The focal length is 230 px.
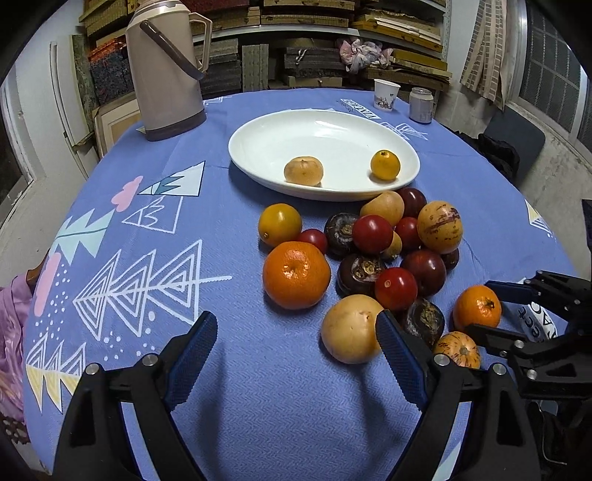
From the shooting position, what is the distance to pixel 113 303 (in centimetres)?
16.0

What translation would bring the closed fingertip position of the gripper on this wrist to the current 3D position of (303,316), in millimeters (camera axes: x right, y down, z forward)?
(5, 13, 33)

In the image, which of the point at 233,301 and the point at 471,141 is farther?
the point at 471,141

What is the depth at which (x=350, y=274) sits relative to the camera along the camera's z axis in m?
0.163

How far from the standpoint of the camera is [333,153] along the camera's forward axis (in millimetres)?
306

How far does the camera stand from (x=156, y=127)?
0.376 m

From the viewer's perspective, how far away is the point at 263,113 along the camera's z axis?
44.7 cm

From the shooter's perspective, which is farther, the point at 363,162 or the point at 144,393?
the point at 363,162

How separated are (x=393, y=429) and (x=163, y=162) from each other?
453mm

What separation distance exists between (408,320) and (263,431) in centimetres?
12.3

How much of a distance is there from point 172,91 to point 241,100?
0.233 meters

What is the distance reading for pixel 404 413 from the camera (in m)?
0.113

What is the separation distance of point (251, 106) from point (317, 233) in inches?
18.80

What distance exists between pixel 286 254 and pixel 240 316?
60 millimetres

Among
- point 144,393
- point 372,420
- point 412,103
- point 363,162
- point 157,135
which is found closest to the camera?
point 144,393

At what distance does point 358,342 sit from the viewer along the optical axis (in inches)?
4.83

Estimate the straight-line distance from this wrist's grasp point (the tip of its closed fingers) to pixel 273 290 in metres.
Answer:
0.024

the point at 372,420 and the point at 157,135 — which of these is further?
the point at 157,135

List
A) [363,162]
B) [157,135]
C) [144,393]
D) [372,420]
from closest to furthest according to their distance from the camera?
[144,393] → [372,420] → [363,162] → [157,135]

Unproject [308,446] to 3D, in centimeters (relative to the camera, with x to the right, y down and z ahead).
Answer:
(0.7, 12.2, 10.4)

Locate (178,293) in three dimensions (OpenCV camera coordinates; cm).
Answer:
(-10.1, 3.5, 17.3)

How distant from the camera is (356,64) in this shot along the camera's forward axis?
0.993m

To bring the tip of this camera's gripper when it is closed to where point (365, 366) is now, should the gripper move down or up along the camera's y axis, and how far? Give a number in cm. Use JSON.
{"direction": "down", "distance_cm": 4.5}

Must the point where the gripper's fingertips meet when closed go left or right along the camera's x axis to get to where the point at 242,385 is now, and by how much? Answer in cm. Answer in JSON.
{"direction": "left", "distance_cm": 3.7}

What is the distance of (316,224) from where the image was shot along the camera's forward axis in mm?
223

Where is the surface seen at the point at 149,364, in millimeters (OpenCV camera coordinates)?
(-56, 42, 65)

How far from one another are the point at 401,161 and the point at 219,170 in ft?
0.840
